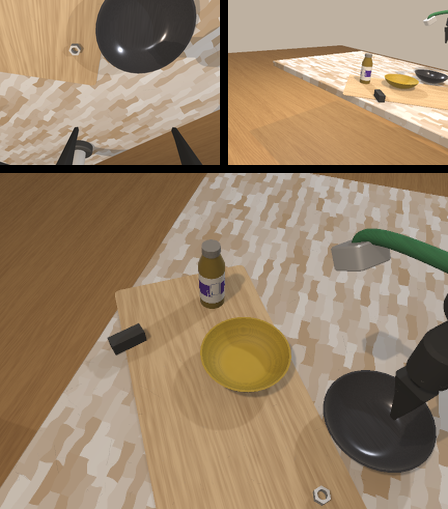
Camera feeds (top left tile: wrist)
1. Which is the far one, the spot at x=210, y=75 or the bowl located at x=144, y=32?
The spot at x=210, y=75
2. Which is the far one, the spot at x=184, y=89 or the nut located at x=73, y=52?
The spot at x=184, y=89
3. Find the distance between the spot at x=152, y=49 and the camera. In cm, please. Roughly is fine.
Roughly 27 centimetres
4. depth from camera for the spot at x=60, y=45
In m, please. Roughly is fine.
Roughly 0.28 metres
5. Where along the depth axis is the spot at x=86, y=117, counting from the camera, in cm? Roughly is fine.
Roughly 41 centimetres
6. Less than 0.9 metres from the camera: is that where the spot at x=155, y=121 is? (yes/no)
Yes
